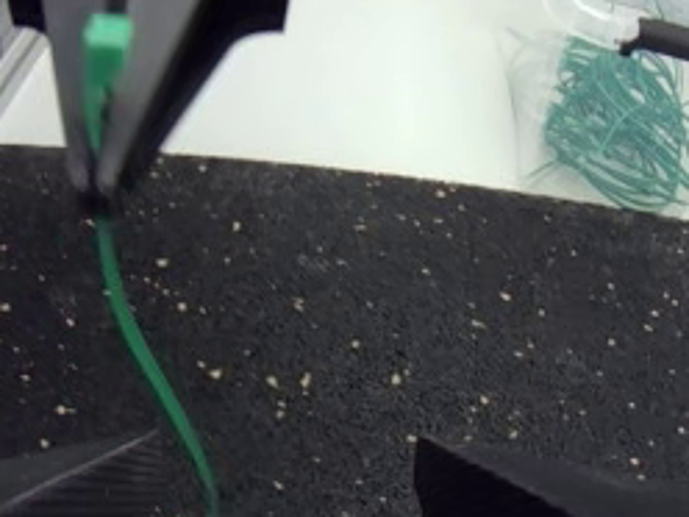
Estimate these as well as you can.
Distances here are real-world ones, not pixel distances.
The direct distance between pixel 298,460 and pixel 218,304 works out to 11 cm.
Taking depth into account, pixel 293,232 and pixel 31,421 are 20 cm apart.
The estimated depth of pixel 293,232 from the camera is 41 cm.
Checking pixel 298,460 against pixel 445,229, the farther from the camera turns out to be pixel 445,229.
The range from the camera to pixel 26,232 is 39 cm.
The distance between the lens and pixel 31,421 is 32 cm.
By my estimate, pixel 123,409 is 33 cm from the camera.
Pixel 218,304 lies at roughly 37 cm from the camera.
